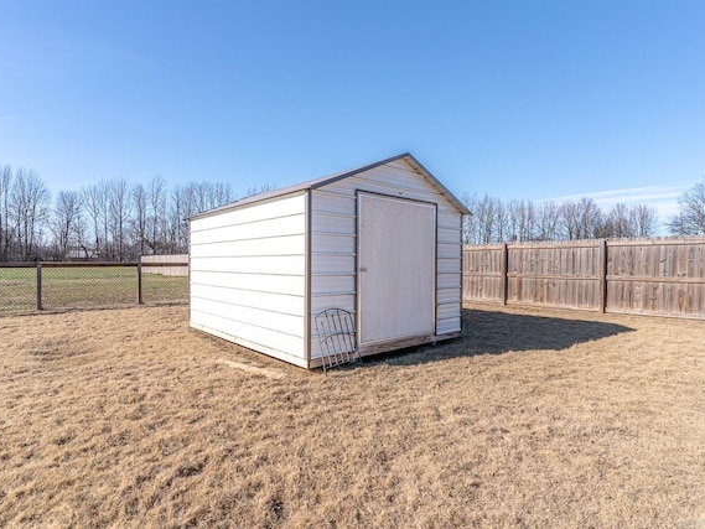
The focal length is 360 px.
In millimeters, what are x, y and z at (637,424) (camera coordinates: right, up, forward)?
(2230, -1254, 2924)

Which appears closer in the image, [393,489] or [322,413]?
[393,489]

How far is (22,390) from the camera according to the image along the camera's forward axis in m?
3.34

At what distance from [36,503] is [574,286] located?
10.6 m

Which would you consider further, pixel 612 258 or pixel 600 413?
pixel 612 258

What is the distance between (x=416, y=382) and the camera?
12.8ft

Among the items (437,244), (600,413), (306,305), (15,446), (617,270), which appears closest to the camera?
(15,446)

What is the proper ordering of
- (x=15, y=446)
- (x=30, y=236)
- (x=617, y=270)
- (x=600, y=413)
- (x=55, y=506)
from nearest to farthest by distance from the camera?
(x=55, y=506)
(x=15, y=446)
(x=600, y=413)
(x=617, y=270)
(x=30, y=236)

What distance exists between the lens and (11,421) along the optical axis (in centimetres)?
268

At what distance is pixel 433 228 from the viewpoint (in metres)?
5.61

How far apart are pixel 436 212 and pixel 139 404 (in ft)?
15.0

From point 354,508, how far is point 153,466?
1.25m

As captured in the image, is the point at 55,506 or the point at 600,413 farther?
the point at 600,413

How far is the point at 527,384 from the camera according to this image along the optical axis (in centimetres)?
384

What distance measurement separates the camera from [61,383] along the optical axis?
3584mm

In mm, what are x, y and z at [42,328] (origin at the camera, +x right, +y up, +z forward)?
(-5503, -1145, 6264)

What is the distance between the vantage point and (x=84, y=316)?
763 centimetres

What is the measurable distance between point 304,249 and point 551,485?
3.07m

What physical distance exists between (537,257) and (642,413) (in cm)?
753

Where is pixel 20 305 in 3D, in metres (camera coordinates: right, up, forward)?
(-8.22, -1.01, 8.71)

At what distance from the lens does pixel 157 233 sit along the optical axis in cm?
3565

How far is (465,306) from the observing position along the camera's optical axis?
1073cm

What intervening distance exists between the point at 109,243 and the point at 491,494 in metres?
41.7
